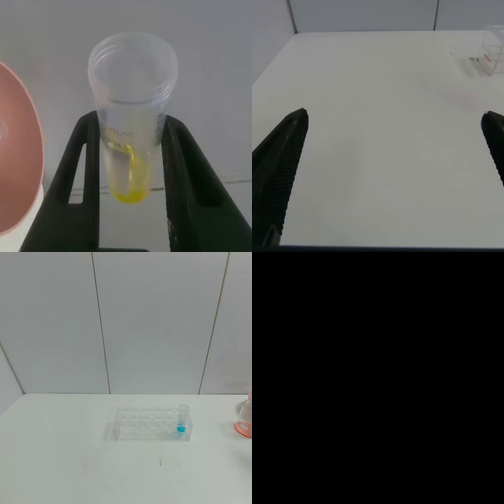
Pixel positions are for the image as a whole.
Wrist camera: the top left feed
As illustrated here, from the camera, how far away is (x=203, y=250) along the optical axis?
2.59 inches

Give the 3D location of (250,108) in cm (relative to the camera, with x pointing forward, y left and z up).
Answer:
(31.3, -14.4, 2.0)

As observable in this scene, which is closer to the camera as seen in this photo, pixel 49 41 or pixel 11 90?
pixel 11 90

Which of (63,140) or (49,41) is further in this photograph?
(63,140)

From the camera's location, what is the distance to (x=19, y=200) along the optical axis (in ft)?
0.76

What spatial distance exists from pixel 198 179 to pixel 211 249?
0.088 ft

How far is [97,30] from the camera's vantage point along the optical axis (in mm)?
284

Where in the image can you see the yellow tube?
(132, 119)

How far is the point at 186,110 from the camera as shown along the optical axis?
321 mm

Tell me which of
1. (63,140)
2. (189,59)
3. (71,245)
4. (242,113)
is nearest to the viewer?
(71,245)

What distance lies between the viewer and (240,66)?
0.29 metres

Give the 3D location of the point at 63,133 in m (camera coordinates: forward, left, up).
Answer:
(0.351, 0.085, -0.010)

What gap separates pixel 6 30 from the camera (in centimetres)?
29.2

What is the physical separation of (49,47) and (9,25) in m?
0.05

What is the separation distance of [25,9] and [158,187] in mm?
286

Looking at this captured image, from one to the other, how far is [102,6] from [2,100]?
14.2 centimetres

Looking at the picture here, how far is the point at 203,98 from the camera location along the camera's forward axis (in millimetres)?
312

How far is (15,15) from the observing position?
0.28 m
